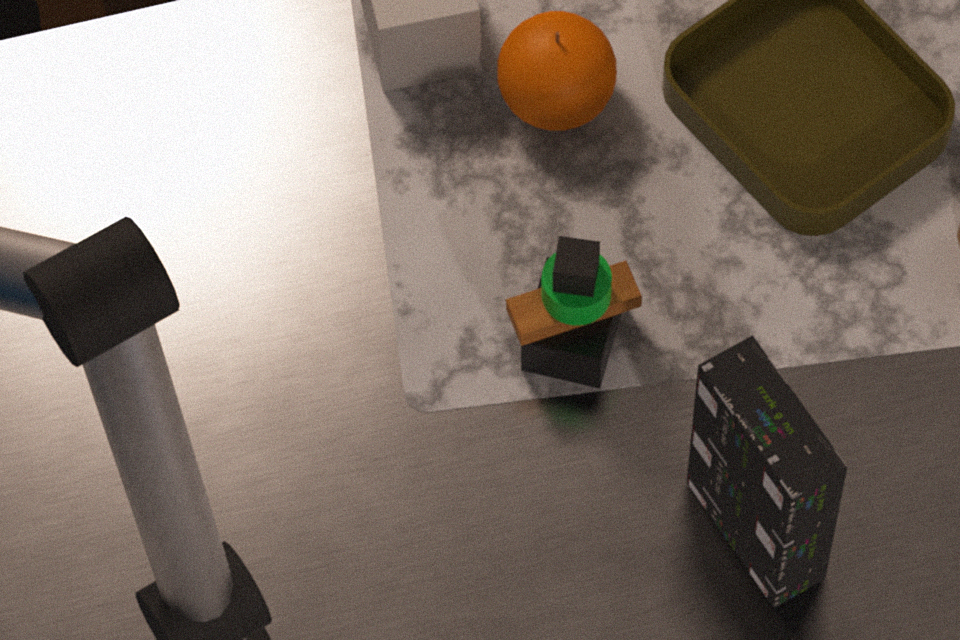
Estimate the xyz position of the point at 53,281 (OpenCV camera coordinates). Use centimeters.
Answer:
(-21.5, -1.9, 172.6)

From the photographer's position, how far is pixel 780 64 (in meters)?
2.31

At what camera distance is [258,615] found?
2.00m

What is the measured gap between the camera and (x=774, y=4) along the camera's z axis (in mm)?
2335

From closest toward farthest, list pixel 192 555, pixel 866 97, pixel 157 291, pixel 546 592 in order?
pixel 157 291
pixel 192 555
pixel 546 592
pixel 866 97

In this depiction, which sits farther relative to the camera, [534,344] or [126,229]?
[534,344]

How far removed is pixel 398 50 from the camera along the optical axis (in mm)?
2268

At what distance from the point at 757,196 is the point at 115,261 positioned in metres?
0.65

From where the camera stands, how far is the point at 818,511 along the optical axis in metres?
2.03

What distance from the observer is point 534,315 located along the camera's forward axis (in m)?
2.17

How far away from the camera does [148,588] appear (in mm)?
2003

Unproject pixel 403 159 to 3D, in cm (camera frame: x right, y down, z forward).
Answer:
(-5.1, -10.7, 228.6)

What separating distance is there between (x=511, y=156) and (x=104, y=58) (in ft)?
0.94

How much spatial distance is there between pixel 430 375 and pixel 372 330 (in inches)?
1.99

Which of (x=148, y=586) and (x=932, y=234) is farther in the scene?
(x=932, y=234)

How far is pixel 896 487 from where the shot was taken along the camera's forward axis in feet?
7.12

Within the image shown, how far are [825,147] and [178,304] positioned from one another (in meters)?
0.67
